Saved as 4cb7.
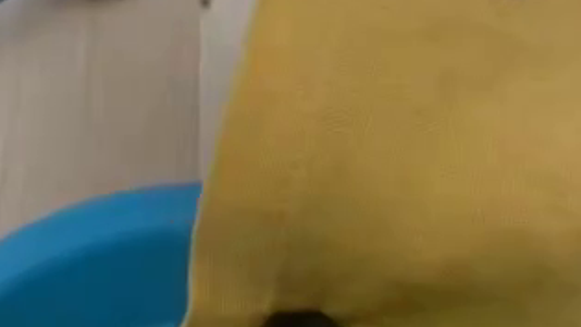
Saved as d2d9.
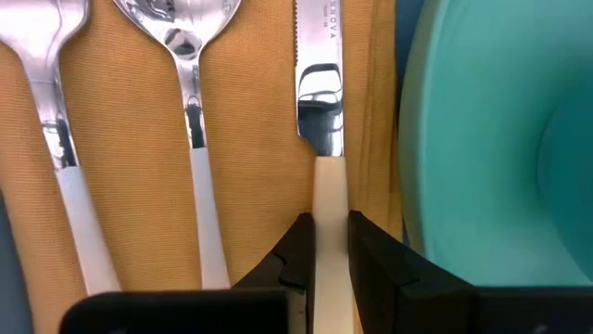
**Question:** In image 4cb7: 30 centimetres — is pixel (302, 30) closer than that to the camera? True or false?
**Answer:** True.

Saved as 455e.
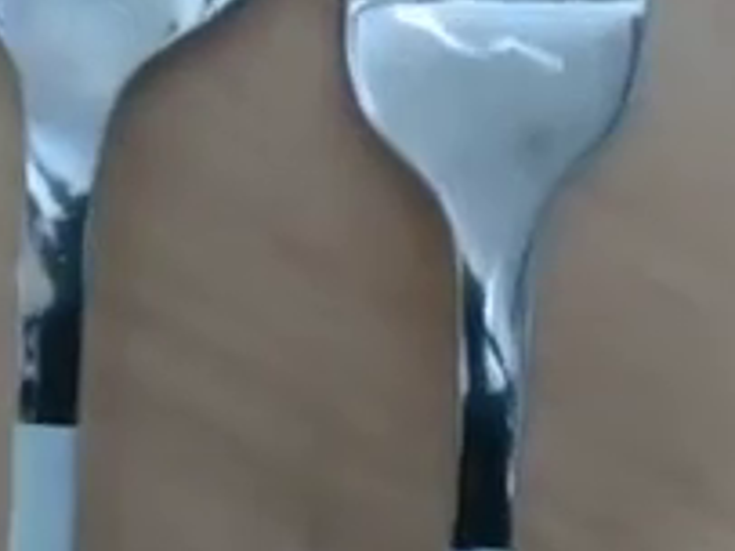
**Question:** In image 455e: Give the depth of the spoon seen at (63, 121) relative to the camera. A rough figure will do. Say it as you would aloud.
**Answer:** Ten centimetres.

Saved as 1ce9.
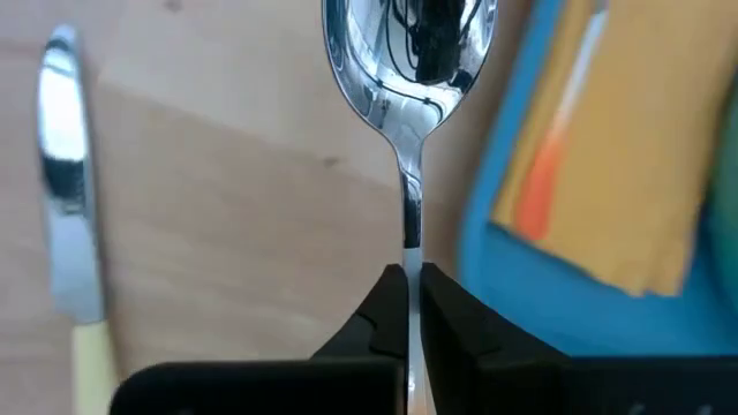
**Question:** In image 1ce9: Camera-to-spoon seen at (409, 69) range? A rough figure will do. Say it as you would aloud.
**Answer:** Nine centimetres.

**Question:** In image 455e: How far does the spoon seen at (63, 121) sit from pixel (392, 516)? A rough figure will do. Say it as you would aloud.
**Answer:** Five centimetres.

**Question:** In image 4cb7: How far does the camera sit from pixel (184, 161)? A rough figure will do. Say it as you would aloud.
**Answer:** Twelve centimetres.

